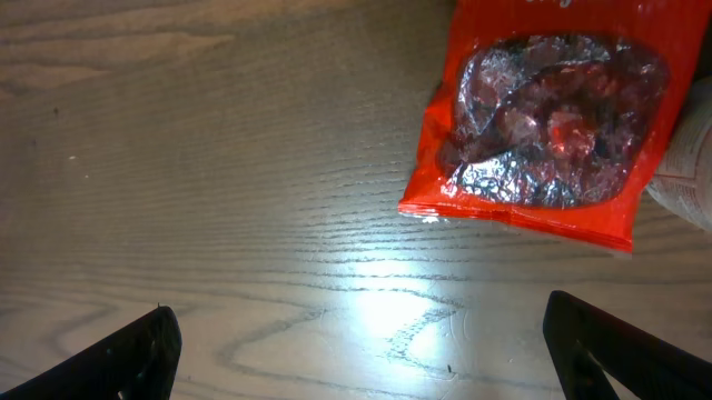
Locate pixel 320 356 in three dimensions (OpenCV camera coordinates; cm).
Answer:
(-2.2, 11.1, 25.4)

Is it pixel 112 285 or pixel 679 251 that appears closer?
pixel 679 251

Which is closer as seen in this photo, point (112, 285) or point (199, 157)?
point (199, 157)

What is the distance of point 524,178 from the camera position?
0.16 m

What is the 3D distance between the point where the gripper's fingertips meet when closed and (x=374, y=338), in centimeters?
15.5

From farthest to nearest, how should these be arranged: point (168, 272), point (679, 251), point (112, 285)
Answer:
point (112, 285)
point (168, 272)
point (679, 251)

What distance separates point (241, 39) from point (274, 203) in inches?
3.98

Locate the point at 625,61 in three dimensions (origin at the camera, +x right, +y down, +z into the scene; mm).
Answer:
(103, -52, 134)

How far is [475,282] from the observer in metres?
0.21

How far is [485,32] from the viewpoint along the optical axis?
0.497 feet

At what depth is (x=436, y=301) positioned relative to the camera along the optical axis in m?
0.22

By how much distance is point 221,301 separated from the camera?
266 millimetres

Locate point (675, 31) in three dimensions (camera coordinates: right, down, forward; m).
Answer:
(0.116, -0.060, 0.129)

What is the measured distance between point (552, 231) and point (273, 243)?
0.17 meters

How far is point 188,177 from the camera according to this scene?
0.25 meters

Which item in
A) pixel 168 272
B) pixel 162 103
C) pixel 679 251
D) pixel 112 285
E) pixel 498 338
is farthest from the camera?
pixel 112 285

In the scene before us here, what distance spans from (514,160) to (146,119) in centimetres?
23.2

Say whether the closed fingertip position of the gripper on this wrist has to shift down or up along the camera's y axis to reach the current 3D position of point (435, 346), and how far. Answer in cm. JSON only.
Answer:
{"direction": "down", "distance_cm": 5.9}

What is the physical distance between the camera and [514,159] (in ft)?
0.53

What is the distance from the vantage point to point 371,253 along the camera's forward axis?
0.22 metres

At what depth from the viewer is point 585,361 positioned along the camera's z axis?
8.0 cm

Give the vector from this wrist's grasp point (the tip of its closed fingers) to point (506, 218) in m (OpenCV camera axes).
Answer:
(0.076, -0.025, 0.082)

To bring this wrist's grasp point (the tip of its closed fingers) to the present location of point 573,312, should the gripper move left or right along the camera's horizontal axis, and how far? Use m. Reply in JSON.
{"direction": "right", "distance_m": 0.051}

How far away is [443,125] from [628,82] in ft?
0.24

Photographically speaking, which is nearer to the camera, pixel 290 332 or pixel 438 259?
pixel 438 259

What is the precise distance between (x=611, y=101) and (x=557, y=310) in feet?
0.32

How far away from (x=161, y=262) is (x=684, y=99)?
1.040 feet
